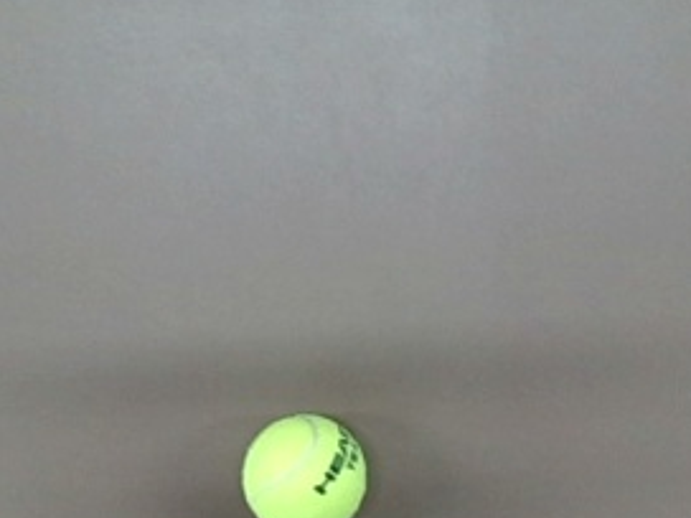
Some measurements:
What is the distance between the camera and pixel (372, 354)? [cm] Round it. 55cm
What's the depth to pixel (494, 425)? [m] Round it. 0.55m
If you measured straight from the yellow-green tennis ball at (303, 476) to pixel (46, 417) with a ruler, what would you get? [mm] 172mm
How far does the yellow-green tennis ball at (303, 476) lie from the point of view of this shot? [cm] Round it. 47cm
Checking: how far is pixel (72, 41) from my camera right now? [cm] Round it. 53cm
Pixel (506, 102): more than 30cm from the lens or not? Yes
